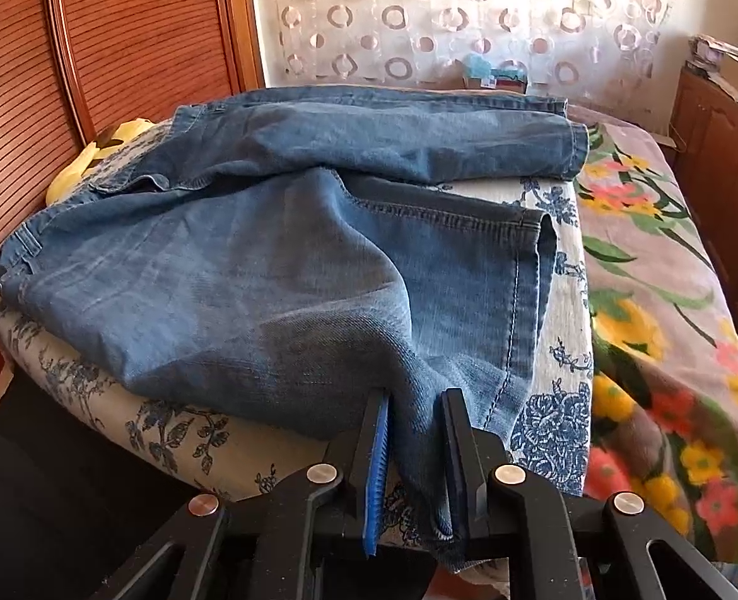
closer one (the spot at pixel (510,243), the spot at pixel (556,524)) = spot at pixel (556,524)
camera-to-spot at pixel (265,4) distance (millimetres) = 1711
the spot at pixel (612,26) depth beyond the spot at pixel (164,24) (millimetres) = 403
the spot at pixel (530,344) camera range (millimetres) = 170
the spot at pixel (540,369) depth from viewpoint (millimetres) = 166
